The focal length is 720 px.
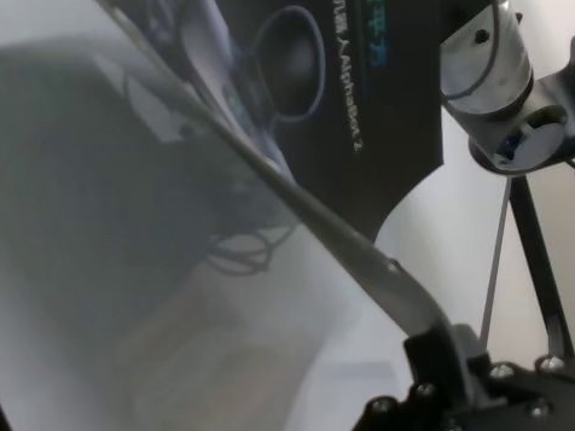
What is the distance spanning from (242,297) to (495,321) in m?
0.690

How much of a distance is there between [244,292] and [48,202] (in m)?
0.121

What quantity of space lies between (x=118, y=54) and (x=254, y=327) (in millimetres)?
133

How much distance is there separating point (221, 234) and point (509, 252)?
102.3 centimetres

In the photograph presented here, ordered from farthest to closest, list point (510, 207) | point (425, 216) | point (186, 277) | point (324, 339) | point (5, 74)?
point (510, 207), point (425, 216), point (324, 339), point (186, 277), point (5, 74)

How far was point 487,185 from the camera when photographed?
3.704ft

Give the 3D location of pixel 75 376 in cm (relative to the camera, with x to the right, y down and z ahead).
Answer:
(-6.4, 4.9, 22.0)

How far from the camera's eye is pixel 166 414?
257 millimetres

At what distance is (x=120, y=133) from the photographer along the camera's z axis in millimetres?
262

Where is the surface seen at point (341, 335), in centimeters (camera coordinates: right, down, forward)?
(3.1, 6.8, 41.5)

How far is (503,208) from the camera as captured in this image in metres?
1.274

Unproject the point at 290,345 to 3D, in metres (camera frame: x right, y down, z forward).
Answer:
(0.001, 0.064, 0.355)

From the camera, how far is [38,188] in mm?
221

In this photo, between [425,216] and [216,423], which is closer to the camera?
[216,423]

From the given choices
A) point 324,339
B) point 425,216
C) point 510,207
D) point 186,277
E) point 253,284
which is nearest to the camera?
point 186,277

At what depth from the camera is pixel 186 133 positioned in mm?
304

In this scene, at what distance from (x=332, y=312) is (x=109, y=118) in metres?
0.198

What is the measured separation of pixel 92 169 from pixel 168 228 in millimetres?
46

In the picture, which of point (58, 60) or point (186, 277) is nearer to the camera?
point (58, 60)

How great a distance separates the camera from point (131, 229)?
0.845ft

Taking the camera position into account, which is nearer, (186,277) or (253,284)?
(186,277)

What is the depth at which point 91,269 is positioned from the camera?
23.4cm

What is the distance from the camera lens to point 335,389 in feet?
1.288
